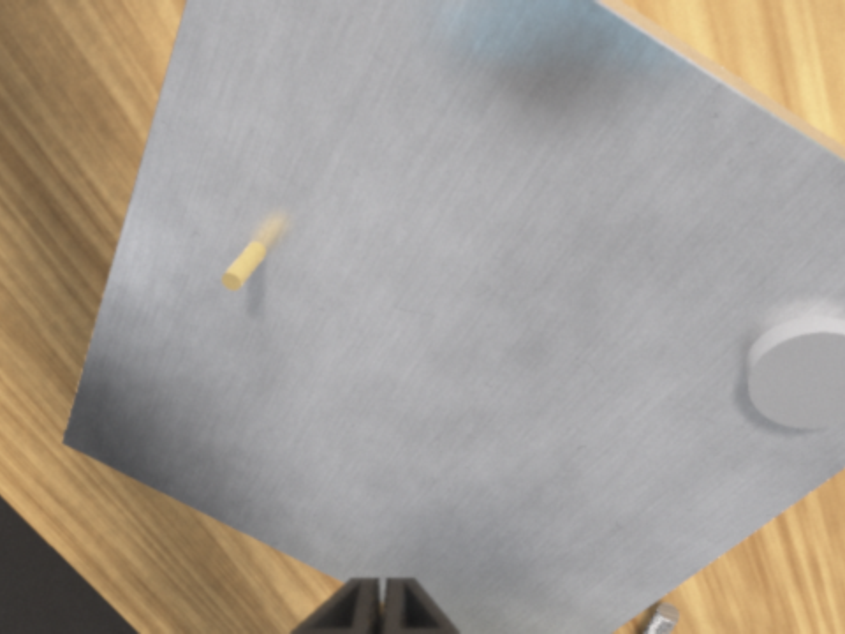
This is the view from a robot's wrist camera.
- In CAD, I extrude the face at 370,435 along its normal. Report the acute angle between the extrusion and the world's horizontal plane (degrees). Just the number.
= 90
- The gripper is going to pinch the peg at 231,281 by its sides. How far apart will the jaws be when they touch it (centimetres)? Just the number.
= 0.5
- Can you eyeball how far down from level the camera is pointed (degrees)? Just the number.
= 53
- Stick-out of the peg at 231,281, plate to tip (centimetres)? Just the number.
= 1.6
